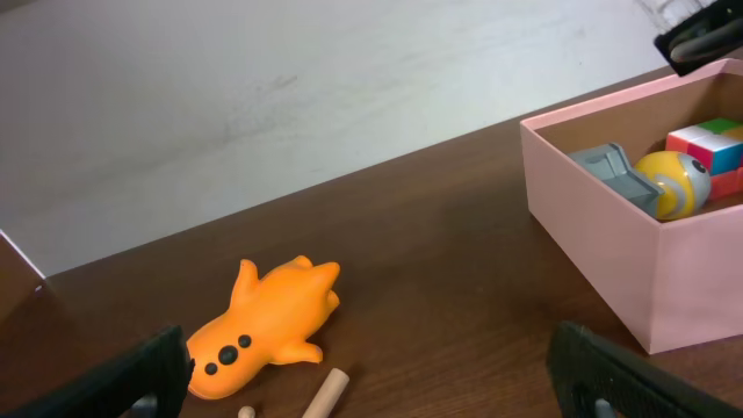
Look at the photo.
Trimming the image upward from its lower edge, which of the orange toy or the yellow ball is the first to be trimmed off?

The orange toy.

Suppose someone at the camera is told the cube at 715,150 is rightward of the orange toy. Were they told the truth?

Yes.

For someone facing the camera, would it be right to tell them the orange toy is on their right compared to the yellow ball?

Yes.

Reading the photo right to left like a line of Arabic text, do you come to the yellow ball before or after the photo's centre?

Before.

If your eyes travel up the frame, which of the orange toy or the yellow ball is the final one they meet?

The yellow ball.

After a vertical flip (top swapped with bottom), which half of the image would the cube at 715,150 be in, right or left?

Right.

